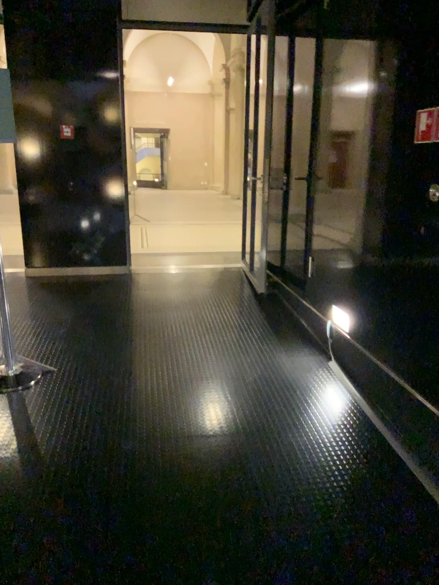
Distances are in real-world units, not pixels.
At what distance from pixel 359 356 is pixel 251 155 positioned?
2064 mm

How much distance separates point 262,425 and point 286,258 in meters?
2.01

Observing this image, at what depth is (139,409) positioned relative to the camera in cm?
275

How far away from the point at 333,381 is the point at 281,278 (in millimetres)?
1430

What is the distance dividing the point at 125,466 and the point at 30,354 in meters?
1.41

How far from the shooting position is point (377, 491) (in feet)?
7.07

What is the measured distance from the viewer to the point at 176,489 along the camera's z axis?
84.1 inches

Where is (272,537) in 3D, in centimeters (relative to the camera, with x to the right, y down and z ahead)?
(21, 97, 190)

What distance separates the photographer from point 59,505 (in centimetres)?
202

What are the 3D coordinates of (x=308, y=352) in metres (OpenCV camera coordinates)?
(0.66, 0.48, 3.57)

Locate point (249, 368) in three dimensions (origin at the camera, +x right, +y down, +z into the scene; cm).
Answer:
(20, 55, 327)

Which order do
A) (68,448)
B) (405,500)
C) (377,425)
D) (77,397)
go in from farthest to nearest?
(77,397)
(377,425)
(68,448)
(405,500)

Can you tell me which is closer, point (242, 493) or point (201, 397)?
point (242, 493)

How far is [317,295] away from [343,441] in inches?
60.1

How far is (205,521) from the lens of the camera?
1.97 m

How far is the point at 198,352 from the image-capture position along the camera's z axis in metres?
3.48

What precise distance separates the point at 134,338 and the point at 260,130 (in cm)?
203

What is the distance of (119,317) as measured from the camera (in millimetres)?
4133

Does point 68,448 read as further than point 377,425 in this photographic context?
No

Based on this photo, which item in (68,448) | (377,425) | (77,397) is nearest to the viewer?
(68,448)

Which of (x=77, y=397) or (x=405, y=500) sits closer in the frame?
(x=405, y=500)

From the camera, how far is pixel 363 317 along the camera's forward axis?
323 centimetres

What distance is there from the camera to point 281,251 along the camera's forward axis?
4.34m
